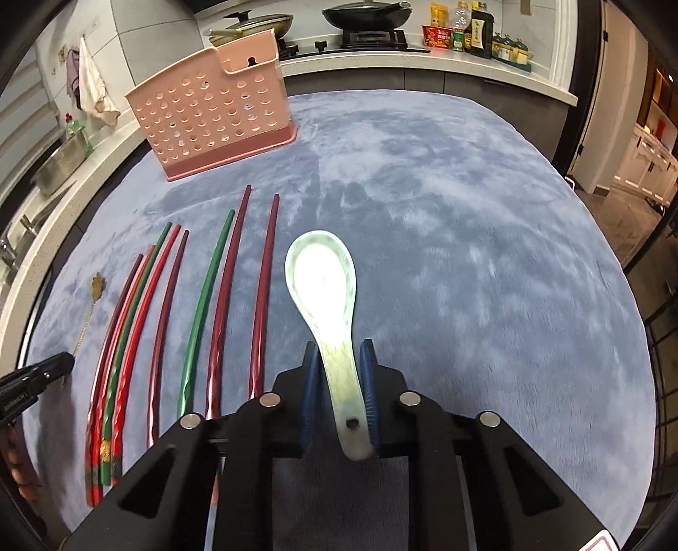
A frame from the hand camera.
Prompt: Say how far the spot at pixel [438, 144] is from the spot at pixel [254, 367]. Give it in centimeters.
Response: 24.9 cm

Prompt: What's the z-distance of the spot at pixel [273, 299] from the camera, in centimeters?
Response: 15.0 cm

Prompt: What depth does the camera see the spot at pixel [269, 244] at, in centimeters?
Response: 17.2 cm

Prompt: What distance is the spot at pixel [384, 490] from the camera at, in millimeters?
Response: 88 mm

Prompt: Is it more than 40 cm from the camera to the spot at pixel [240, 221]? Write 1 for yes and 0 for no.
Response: 0

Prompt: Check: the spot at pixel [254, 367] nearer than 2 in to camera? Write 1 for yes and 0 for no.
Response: 0

